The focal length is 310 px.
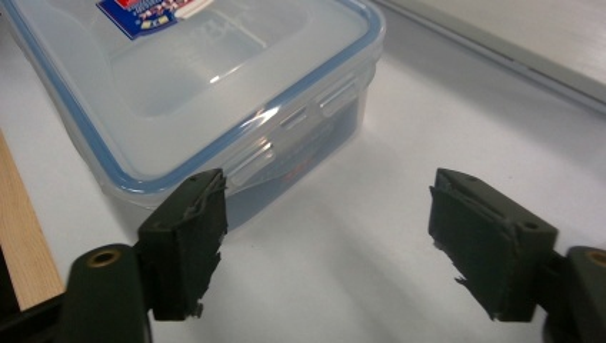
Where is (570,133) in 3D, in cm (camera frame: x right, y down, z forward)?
(14.6, -2.0, 16.8)

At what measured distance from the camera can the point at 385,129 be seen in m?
0.18

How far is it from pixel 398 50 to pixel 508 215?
172 mm

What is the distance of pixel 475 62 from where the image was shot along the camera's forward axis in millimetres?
201

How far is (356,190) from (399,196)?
2.2 cm

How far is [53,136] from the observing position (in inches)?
8.09

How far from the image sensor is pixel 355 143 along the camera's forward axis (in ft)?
0.59

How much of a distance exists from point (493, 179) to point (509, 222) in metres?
0.11

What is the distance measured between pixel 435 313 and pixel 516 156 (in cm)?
9.6

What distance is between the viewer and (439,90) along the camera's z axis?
193 millimetres

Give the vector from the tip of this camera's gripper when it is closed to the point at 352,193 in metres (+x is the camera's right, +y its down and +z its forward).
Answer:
(0.018, 0.005, 0.052)

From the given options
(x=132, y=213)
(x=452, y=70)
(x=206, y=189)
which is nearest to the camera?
(x=206, y=189)

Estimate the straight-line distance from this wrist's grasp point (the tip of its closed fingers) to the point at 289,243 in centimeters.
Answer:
5.4

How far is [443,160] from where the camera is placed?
16.9 cm

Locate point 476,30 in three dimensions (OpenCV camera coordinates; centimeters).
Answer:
(11.1, -8.9, 19.6)

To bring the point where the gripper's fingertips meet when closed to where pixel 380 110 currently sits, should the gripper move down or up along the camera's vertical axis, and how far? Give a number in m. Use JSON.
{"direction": "up", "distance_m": 0.043}

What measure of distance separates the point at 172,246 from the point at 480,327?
130 millimetres

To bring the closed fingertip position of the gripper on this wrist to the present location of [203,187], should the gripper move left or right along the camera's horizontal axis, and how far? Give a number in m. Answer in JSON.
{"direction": "left", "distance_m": 0.034}

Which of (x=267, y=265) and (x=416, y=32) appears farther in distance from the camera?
(x=416, y=32)

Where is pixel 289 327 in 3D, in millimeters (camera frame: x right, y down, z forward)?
(-6, 69, 136)

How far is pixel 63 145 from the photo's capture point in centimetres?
20.1

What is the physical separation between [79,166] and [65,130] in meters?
0.04

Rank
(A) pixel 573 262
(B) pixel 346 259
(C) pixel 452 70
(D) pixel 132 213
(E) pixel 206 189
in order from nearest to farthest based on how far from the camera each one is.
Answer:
(A) pixel 573 262 → (E) pixel 206 189 → (B) pixel 346 259 → (D) pixel 132 213 → (C) pixel 452 70

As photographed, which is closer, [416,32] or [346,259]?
[346,259]

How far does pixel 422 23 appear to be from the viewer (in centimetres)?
22.1

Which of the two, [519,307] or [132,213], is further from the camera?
[132,213]

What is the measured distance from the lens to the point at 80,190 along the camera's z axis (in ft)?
0.60
